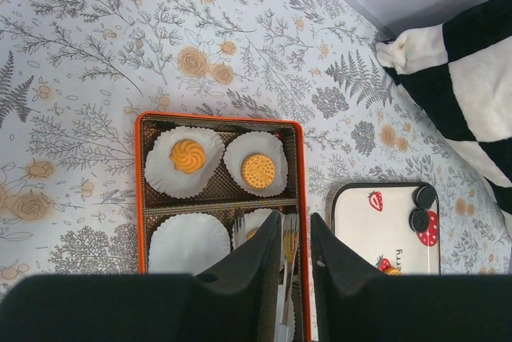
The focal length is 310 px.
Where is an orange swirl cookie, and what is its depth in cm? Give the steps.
Position in the image: (188, 155)
Edges: (180, 141), (195, 171)
Span in pixels = sqrt((195 - 180)^2 + (171 - 141)^2) = 34 px
Real span: about 3.9 cm
Distance = focal length * real span / span in pixels = 310 * 3.9 / 34 = 35.6 cm
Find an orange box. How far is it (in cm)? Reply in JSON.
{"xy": [222, 198], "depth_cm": 40.7}
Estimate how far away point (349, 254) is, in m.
0.092
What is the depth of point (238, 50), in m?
0.437
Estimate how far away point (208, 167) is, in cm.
39.0
